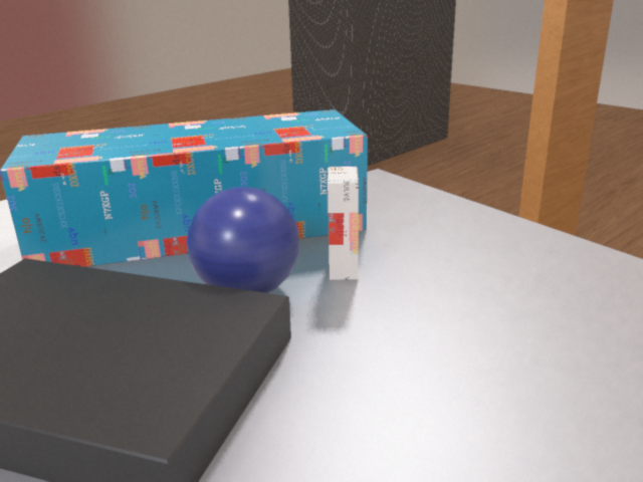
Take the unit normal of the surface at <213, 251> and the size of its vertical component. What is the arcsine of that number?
about 14 degrees
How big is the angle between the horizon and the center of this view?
about 25 degrees
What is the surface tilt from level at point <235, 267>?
about 90 degrees
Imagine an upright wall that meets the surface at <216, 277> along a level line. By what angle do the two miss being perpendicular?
about 77 degrees
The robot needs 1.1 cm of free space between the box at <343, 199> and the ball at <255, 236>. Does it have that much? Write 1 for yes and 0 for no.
1
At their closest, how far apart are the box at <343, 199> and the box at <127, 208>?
about 3.9 cm
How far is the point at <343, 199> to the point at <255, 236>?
about 6.2 cm
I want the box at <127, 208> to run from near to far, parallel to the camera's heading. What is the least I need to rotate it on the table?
about 76 degrees
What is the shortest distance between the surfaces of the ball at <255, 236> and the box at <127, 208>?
about 3.2 cm
